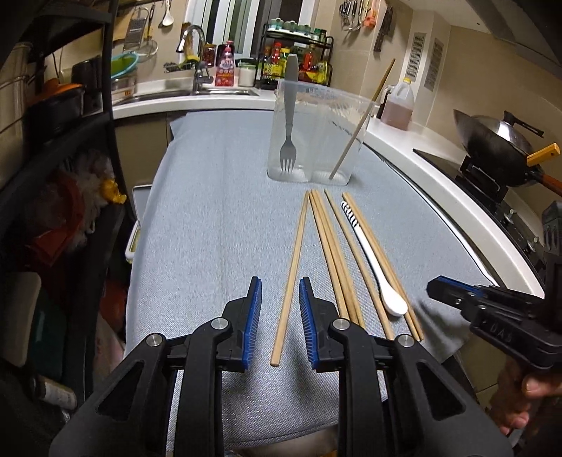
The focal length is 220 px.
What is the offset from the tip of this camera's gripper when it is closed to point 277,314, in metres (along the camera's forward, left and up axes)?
(0.038, 0.003, -0.036)

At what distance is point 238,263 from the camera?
202 millimetres

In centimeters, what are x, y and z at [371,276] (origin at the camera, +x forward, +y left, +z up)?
(21.5, -9.8, -5.2)

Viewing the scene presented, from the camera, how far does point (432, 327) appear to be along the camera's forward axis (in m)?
0.169

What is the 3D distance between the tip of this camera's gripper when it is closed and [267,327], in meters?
0.053

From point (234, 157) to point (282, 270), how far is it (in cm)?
25.8

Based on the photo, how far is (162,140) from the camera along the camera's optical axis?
663 millimetres

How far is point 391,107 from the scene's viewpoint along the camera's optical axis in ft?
2.437

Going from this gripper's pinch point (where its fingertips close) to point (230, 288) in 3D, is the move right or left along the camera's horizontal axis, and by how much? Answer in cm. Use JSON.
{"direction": "left", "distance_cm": 4.4}

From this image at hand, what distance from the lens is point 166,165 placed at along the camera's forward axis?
33.8cm

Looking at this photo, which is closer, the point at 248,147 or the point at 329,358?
the point at 329,358

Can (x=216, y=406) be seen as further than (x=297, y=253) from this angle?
No

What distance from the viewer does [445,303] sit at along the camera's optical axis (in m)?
0.139

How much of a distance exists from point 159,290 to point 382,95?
1.084m

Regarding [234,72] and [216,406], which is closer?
[216,406]

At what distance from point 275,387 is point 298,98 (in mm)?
316

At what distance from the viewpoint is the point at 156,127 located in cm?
62.4

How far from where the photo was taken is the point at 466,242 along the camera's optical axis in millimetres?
288

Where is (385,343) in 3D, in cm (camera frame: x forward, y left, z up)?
(6.6, -3.9, -4.3)

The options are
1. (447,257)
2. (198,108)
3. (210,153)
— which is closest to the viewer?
(447,257)

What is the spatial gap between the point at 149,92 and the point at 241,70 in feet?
1.815

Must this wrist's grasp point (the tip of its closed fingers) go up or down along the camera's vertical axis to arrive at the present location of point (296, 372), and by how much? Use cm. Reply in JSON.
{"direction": "down", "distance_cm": 7.1}

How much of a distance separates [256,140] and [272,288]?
1.210 ft

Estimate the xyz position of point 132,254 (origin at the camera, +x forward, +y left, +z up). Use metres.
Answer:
(0.679, 0.571, -0.101)

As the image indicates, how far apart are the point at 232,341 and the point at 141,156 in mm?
861

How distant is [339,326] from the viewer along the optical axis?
7.4 cm

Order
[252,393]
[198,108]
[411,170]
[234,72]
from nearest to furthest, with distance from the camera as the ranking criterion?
[252,393], [411,170], [198,108], [234,72]
